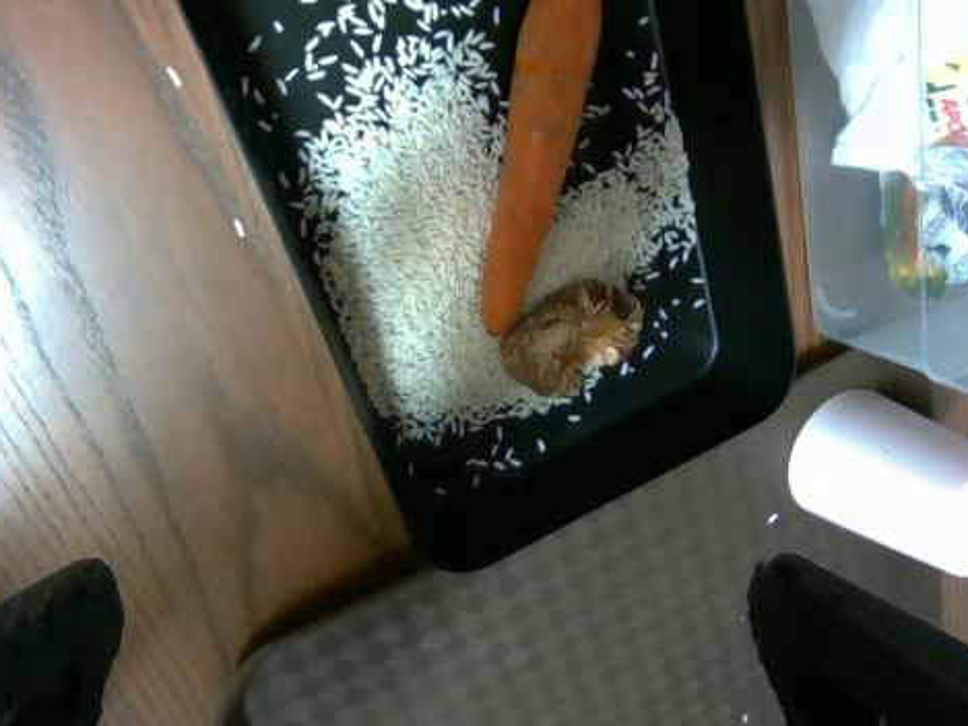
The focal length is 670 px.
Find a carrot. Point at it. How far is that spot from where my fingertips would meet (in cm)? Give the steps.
Where the fingertips would meet: at (432, 594), depth: about 9.5 cm
Carrot: at (564, 17), depth: about 23.4 cm
Forward = object depth - fingertip depth = 23.4 - 9.5 = 13.9 cm
Right of the fingertips: about 4.5 cm
Down from the fingertips: about -15.3 cm
Distance = sqrt(forward^2 + right^2 + down^2) = sqrt(13.9^2 + 4.5^2 + (-15.3)^2) = 21.2 cm
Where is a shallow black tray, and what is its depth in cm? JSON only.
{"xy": [696, 394], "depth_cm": 32.9}
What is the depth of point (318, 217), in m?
0.25
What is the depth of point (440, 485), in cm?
30.4
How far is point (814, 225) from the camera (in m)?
0.32
